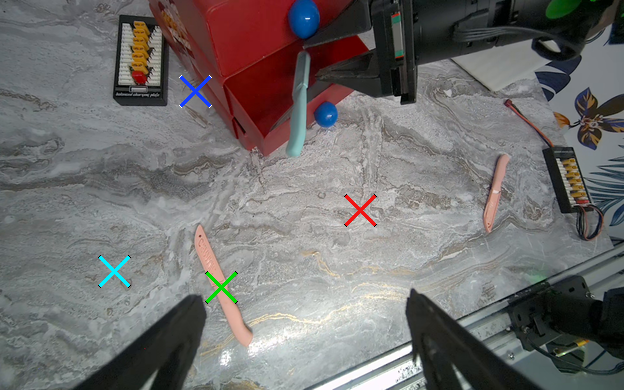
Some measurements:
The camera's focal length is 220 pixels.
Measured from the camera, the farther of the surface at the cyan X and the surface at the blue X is the surface at the blue X.
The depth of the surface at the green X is 31.4 cm.
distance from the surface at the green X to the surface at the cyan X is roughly 14.3 cm
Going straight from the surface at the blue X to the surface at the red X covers 34.1 cm.
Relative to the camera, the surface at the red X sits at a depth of 38.4 cm.
